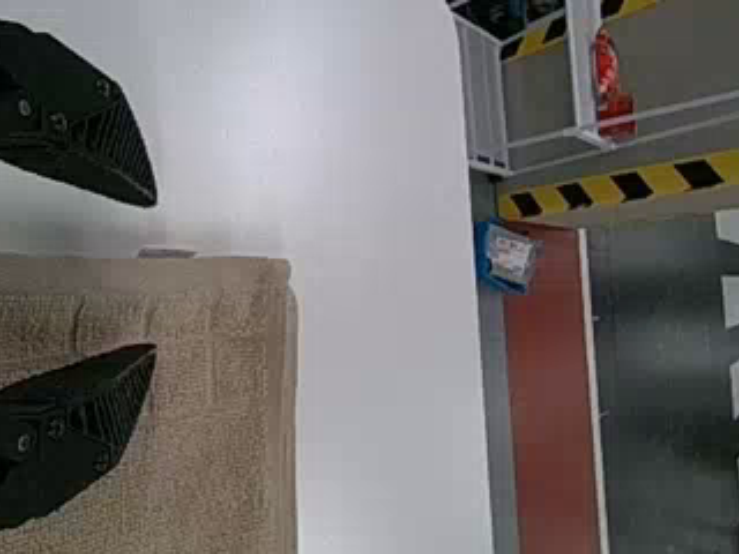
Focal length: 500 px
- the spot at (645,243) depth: 3.7 m.
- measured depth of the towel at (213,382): 0.2 m.
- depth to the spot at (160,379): 0.2 m.
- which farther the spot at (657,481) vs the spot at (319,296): The spot at (657,481).
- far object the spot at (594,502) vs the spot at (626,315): The spot at (626,315).
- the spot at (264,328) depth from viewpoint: 0.2 m.
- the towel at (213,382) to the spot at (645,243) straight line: 4.0 m.
